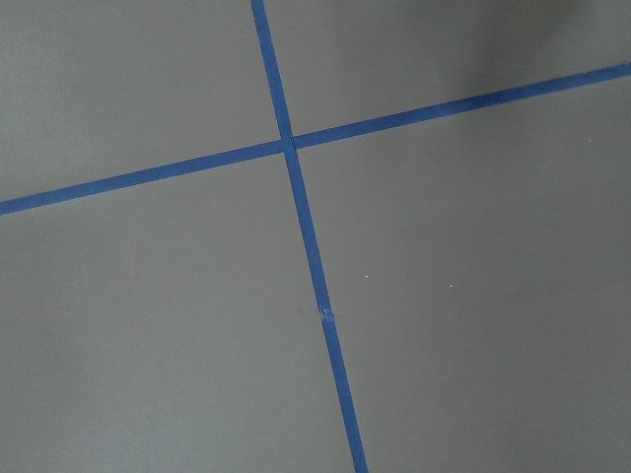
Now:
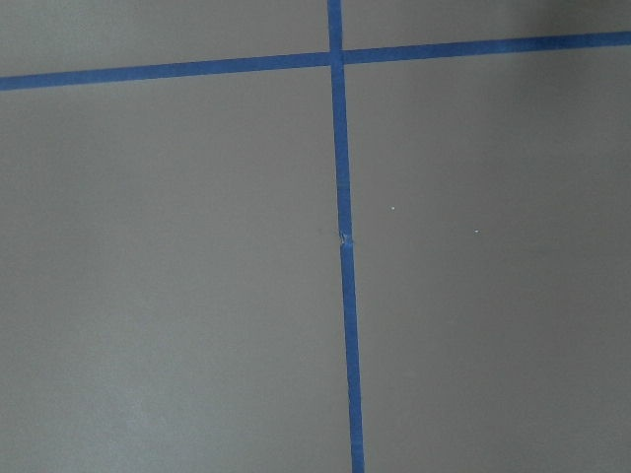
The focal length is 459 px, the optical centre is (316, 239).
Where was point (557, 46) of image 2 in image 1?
[492, 102]
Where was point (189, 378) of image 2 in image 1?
out of view
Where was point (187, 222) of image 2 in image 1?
[167, 322]
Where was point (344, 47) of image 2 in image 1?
[294, 133]
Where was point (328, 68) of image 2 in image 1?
[282, 155]
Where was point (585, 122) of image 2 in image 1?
[532, 167]
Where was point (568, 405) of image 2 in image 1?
[572, 441]
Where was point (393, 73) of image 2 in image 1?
[344, 150]
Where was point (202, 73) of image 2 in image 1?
[162, 177]
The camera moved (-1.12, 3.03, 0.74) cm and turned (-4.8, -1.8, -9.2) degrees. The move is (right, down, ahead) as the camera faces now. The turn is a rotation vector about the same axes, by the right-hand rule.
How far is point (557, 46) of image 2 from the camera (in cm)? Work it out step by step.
Match in image 1: (492, 102)
Lens distortion: small
Without the rotation = (492, 102) rotated by (4.8, 1.8, 9.2) degrees = (537, 90)
Shift in y = 90 - 46 = 44 px
Pixels from centre = 90 - 239 = -149 px
Depth = (focal length * move down - pixels from centre * move ahead) / shift = (459 * 3.03 - (-149) * 0.74) / 44 = (1390.77 - (-110.26)) / 44 = 1501.03 / 44 = 34.1 cm
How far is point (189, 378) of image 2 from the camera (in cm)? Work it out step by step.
Match in image 1: out of view, so can't triangulate
Estimated depth ~ 37.5 cm
